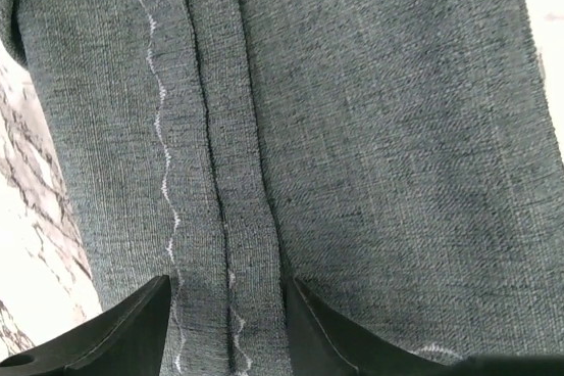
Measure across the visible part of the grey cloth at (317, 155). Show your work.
Real size: about 16.1 cm
Opposite edges: (79, 228), (542, 88)
Apparent size = sqrt((542 - 79)^2 + (228 - 88)^2) = 484 px
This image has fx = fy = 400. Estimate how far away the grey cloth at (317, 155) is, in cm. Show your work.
Distance = focal length * real size / apparent size = 400 * 16.1 / 484 = 13.3 cm
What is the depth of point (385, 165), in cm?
12.3
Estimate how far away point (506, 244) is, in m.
0.112
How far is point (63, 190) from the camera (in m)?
0.187
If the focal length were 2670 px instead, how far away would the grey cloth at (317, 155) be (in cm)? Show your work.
Distance = focal length * real size / apparent size = 2670 * 16.1 / 484 = 88.8 cm
